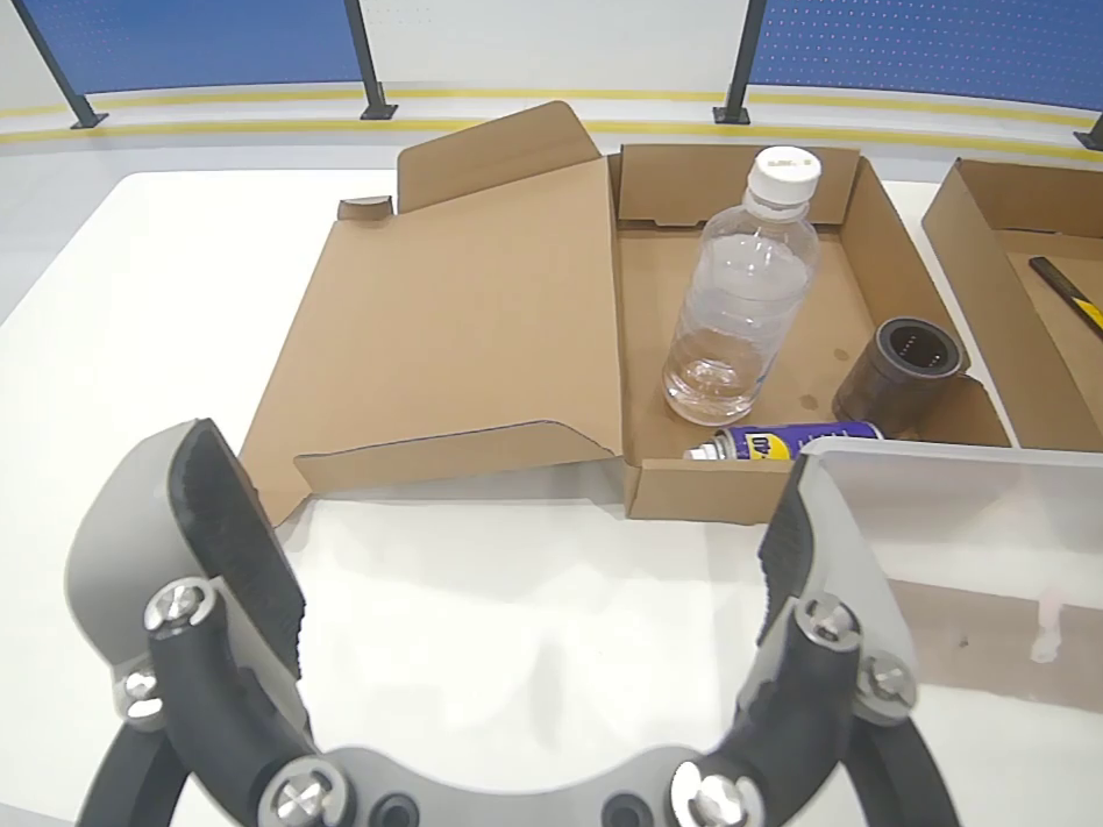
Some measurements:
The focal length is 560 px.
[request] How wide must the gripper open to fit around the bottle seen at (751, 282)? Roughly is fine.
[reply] 6 centimetres
